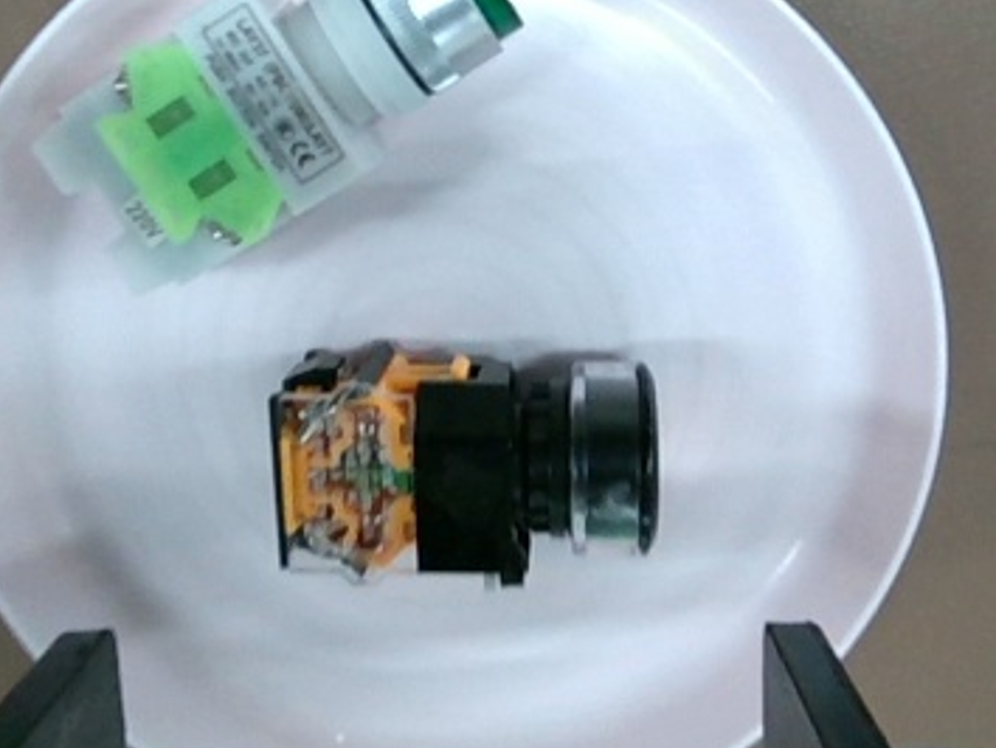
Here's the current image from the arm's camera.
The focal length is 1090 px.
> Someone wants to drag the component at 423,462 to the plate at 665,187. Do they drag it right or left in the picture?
Right
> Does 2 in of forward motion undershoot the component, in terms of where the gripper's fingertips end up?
No
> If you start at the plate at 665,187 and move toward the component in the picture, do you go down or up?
Down
